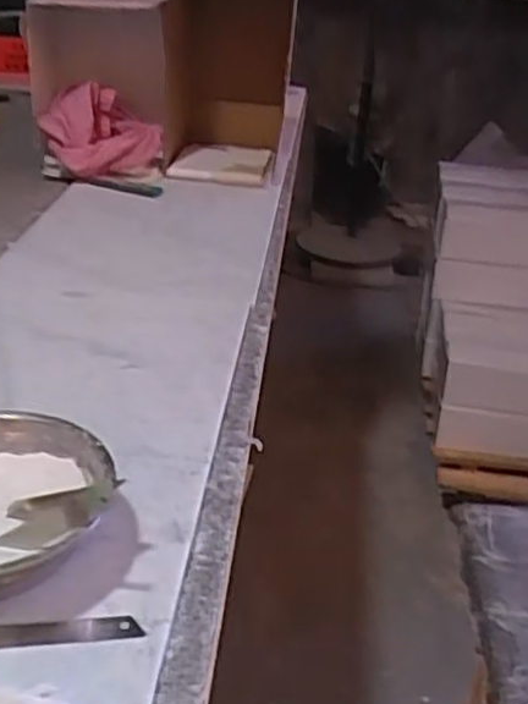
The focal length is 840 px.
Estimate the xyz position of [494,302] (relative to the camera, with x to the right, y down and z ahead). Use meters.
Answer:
(0.545, -0.117, 1.988)

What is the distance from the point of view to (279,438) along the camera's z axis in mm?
2034

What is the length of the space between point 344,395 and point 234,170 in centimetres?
104.9

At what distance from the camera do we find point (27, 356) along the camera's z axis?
76.7cm

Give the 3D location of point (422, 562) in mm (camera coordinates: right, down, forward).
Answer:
(319, 425, 1689)

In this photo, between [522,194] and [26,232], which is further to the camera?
[522,194]

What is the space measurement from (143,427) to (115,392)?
56 millimetres

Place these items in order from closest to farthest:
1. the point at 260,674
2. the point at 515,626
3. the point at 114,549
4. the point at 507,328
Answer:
the point at 114,549
the point at 515,626
the point at 260,674
the point at 507,328

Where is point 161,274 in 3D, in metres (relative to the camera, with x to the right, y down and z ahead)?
(-0.114, -0.086, 0.933)

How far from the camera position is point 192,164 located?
126.7cm

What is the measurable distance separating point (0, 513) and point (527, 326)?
5.475 ft

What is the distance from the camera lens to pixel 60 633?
481mm

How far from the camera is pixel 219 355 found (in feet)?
2.604

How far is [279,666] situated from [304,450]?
0.716 m

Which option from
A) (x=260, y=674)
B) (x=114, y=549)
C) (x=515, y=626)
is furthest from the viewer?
(x=260, y=674)

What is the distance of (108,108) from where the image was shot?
123.7 centimetres

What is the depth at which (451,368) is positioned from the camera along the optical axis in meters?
1.725

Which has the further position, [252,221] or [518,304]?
[518,304]

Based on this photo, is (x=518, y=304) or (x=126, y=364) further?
(x=518, y=304)

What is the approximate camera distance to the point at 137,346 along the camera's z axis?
78.9cm

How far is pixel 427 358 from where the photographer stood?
2074 mm

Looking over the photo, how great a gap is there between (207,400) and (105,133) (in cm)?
66.4

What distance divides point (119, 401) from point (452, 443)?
122.0cm
